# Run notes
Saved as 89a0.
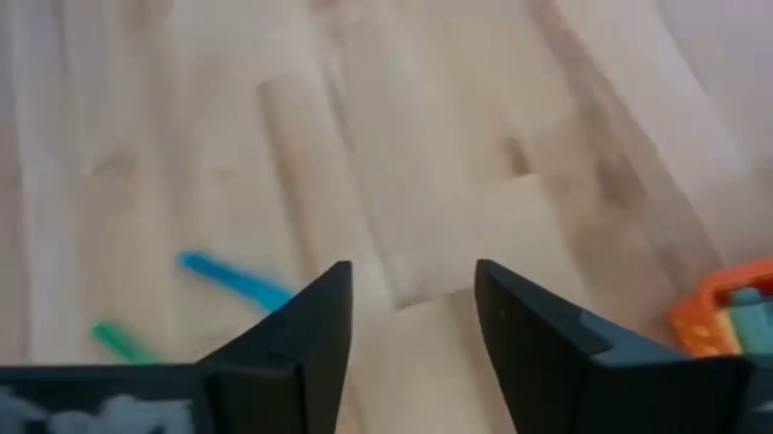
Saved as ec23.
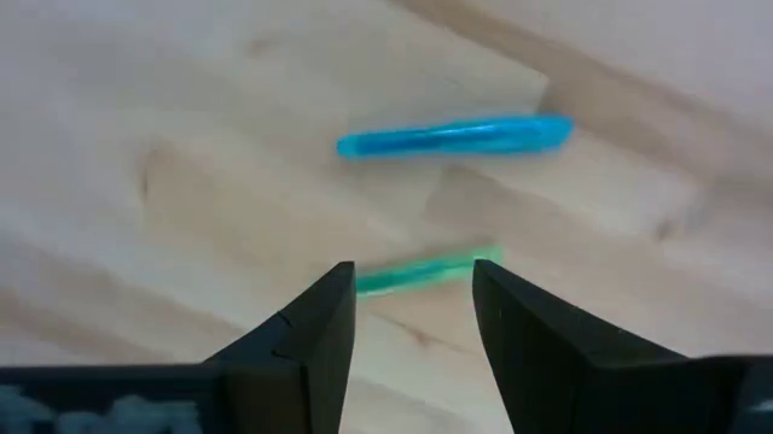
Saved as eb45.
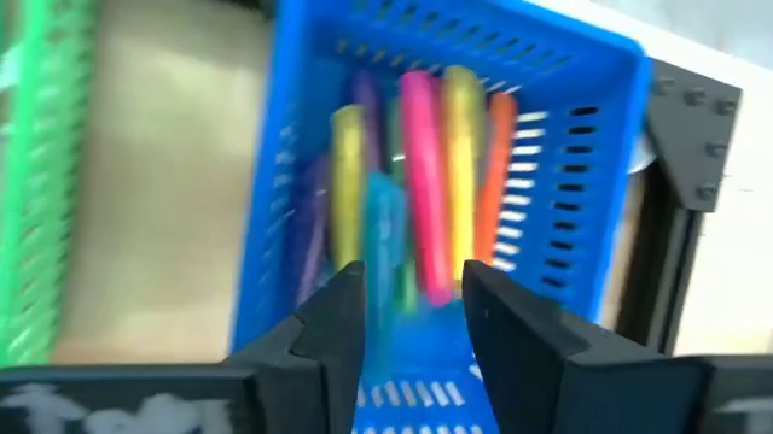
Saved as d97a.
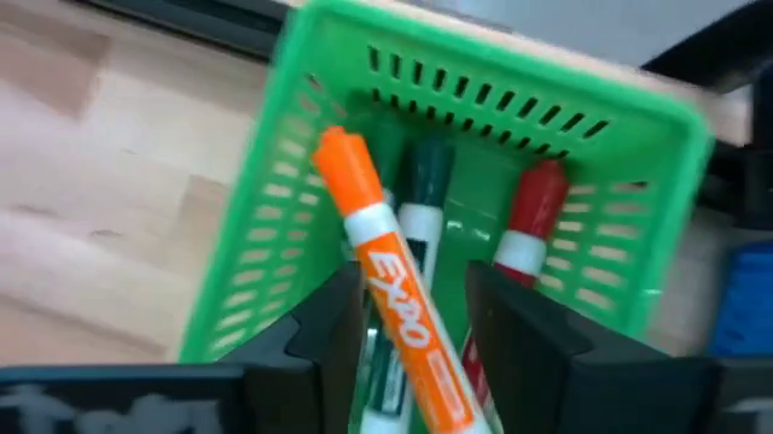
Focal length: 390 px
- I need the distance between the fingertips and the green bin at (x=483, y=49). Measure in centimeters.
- 6.4 cm
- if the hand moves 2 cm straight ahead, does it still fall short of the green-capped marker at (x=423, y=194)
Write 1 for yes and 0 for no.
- 1
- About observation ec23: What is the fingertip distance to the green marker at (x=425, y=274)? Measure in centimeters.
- 6.9 cm
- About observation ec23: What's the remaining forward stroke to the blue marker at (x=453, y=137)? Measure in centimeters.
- 5.5 cm
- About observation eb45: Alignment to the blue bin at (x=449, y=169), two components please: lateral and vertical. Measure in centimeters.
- right 1.4 cm; up 2.0 cm
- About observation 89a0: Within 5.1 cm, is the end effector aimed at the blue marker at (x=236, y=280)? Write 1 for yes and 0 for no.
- 0
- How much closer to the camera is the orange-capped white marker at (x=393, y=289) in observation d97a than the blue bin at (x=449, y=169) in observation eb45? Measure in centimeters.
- 2.4 cm
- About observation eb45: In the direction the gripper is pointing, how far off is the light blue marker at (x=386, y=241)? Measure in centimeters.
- 2.2 cm
